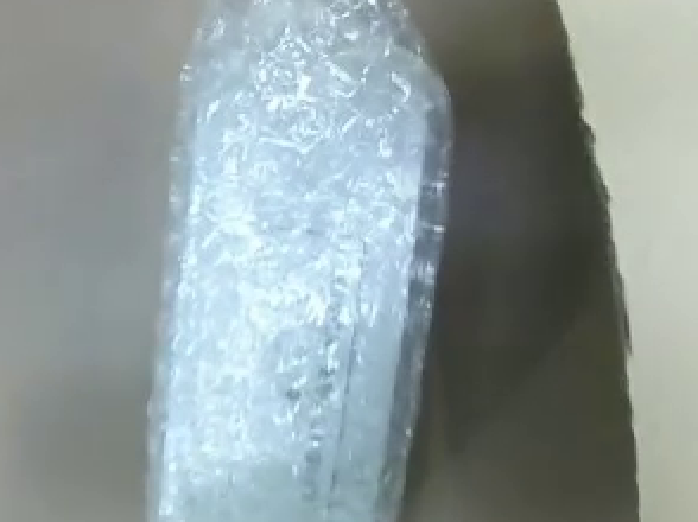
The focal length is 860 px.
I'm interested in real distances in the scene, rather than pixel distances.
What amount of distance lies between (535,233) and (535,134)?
0.03m

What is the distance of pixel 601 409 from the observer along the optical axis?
0.24 m

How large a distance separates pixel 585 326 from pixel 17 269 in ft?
0.55

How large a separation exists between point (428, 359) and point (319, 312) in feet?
0.29

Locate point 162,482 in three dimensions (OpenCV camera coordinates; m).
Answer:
(-0.038, 0.046, 0.172)

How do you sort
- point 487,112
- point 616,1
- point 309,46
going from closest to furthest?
point 616,1 < point 309,46 < point 487,112

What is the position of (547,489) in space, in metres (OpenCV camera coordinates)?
(0.061, 0.067, 0.248)

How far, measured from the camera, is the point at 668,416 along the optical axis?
11.9 cm

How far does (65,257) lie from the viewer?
0.803ft

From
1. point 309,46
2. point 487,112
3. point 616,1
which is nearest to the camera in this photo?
point 616,1

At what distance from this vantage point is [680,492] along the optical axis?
0.394 feet

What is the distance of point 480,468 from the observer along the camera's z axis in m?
0.25

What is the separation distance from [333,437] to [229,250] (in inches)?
1.64

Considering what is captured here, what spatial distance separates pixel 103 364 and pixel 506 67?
0.14m

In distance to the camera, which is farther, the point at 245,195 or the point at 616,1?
the point at 245,195

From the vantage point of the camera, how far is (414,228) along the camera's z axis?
16.4 cm

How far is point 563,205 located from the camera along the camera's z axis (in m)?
0.24

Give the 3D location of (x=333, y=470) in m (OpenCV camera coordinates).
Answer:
(-0.003, 0.041, 0.167)

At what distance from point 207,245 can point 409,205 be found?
3.9 cm

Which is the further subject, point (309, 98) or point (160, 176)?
point (160, 176)

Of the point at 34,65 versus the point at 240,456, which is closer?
the point at 240,456

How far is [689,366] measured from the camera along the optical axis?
0.12 meters

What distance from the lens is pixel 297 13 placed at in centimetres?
15.9
